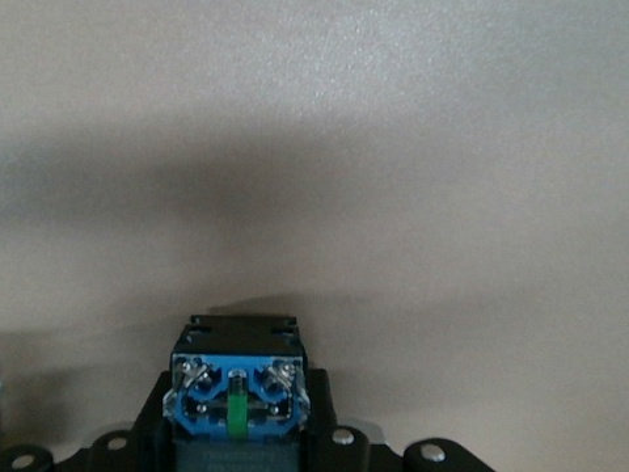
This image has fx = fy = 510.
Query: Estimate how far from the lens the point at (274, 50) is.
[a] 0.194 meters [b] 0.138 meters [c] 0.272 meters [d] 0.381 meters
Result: b
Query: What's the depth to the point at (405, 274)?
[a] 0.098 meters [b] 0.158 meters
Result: b
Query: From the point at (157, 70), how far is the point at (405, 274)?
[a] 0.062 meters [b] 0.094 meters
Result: b
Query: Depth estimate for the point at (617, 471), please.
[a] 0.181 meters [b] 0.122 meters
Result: a
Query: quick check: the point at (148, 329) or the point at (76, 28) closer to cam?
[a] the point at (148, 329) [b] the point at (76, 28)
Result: b
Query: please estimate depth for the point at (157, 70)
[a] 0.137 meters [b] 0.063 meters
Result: a
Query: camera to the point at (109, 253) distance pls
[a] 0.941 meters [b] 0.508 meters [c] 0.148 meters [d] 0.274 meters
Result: c
